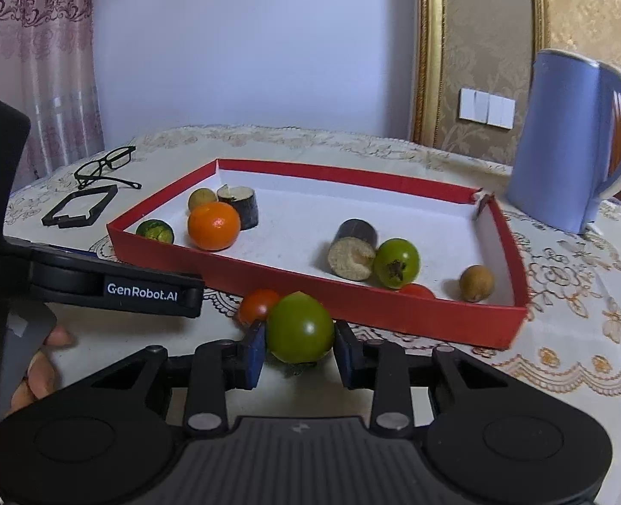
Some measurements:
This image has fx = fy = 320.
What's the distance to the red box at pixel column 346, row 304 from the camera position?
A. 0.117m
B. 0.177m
B.
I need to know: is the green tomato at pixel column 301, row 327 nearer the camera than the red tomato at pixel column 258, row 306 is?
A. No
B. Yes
B.
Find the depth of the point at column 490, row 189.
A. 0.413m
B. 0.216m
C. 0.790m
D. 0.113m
A.
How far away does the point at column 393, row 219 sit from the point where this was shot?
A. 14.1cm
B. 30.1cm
B.
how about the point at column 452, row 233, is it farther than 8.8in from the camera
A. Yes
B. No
A.
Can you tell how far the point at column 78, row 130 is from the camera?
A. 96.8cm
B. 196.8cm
A.
